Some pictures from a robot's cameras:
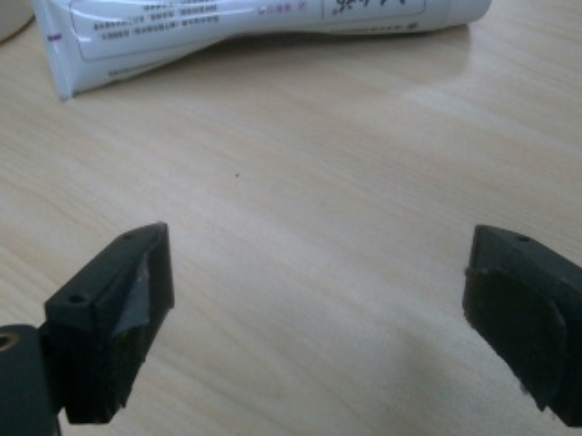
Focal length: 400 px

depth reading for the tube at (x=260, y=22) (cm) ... 17
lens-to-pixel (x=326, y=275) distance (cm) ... 14
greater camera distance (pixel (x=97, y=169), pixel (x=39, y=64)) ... pixel (x=39, y=64)
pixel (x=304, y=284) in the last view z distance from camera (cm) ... 14
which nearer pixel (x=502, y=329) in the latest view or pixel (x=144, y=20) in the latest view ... pixel (x=502, y=329) in the latest view
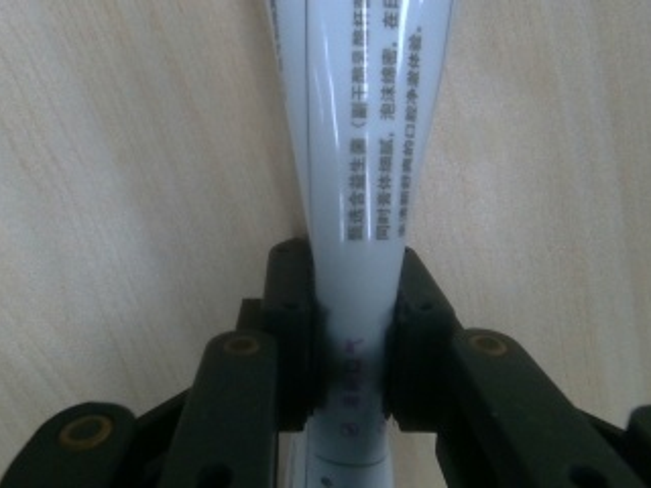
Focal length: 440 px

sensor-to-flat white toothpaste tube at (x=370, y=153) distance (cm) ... 7
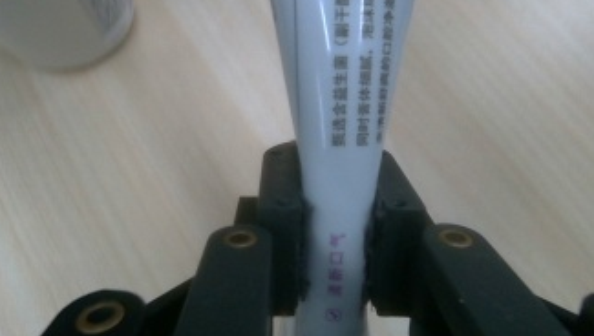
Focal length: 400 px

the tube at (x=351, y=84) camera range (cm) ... 7
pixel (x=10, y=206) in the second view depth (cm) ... 10
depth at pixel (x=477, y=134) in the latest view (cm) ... 21
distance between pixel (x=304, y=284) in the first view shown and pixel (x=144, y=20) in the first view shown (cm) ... 13
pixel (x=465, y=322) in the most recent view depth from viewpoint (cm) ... 6
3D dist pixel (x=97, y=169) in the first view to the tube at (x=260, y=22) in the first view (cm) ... 9
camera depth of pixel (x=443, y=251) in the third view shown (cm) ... 7
